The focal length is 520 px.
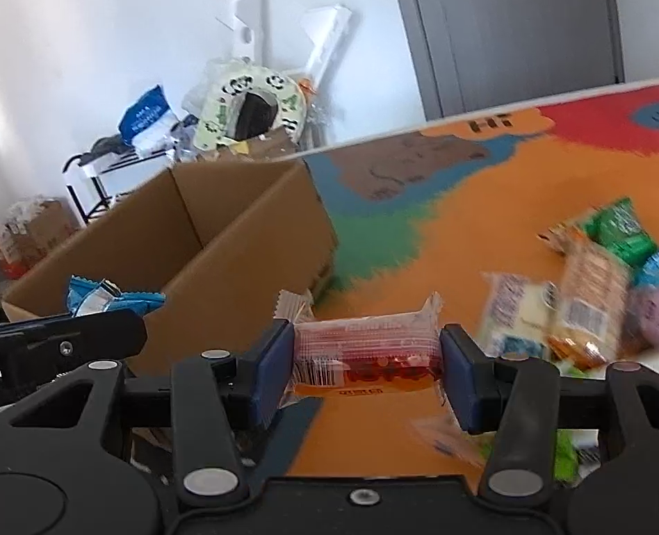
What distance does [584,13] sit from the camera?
169.4cm

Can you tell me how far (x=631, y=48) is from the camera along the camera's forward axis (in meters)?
1.63

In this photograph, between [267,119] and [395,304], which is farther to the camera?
[267,119]

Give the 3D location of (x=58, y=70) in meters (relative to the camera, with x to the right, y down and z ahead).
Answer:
(-1.277, -0.871, 2.058)

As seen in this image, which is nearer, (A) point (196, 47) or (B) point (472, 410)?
(B) point (472, 410)

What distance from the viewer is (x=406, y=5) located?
1.77 meters

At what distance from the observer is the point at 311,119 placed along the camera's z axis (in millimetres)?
1889

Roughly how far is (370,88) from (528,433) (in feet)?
6.71

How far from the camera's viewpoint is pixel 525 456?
65 mm

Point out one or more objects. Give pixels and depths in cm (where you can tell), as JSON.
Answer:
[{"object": "blue packet", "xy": [106, 297]}, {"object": "cardboard box", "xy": [210, 251], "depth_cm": 29.3}, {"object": "colourful table mat", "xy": [454, 195], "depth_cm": 47.5}]

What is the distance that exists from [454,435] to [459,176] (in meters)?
0.32

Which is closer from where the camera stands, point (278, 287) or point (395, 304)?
point (278, 287)

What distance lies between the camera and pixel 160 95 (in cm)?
205.9

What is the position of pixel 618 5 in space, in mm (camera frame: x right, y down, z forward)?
(1125, -1000, 1614)

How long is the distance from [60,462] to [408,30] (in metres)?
2.02

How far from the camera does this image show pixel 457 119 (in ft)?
2.11

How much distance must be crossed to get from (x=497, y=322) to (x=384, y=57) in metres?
1.83

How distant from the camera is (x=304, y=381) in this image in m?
0.13
